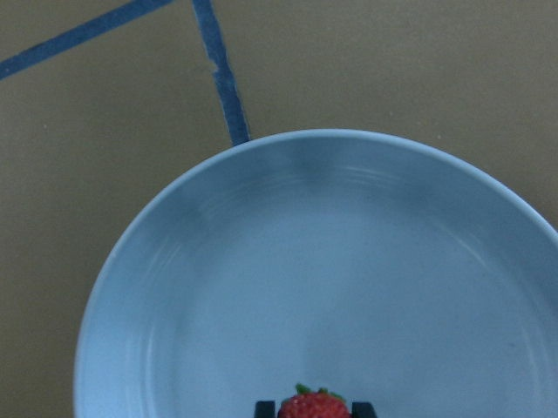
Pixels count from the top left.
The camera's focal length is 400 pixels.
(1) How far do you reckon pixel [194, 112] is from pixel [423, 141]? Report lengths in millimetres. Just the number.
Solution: 105
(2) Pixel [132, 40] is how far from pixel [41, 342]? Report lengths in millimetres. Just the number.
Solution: 159
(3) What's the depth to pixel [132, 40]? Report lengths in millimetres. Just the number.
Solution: 202
